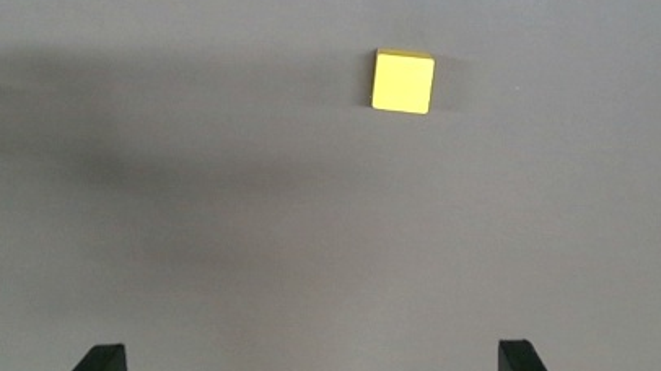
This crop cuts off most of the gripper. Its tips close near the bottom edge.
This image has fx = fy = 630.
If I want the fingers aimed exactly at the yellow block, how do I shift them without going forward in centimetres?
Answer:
5.7 to the right; 5.6 up
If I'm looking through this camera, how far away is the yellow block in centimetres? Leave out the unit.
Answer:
54.9
